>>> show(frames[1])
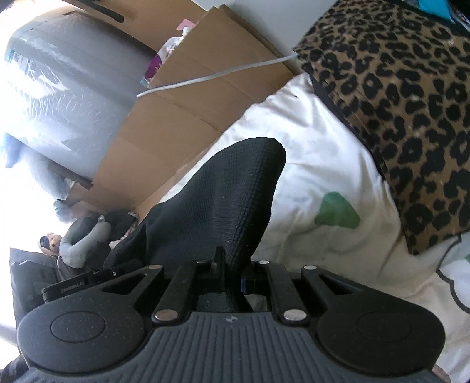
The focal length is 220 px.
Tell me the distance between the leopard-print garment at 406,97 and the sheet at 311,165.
0.149 meters
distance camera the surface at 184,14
0.487 meters
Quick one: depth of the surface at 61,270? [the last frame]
0.666 meters
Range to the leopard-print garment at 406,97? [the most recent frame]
0.133 meters
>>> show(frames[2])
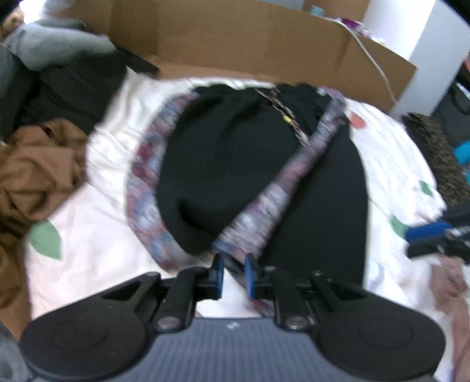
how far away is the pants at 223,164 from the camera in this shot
0.289 meters
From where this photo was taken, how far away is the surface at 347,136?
0.315 meters
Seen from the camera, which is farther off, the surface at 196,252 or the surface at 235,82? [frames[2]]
the surface at 235,82
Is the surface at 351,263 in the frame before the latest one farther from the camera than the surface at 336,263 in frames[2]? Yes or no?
no
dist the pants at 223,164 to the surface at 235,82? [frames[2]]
0.275 meters
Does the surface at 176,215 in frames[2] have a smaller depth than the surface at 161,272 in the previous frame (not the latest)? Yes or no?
no
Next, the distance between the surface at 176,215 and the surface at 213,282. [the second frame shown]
0.115 meters
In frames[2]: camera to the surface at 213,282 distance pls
0.096 meters
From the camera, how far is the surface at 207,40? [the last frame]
0.451 meters
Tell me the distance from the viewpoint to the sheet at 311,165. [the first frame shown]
0.264 meters
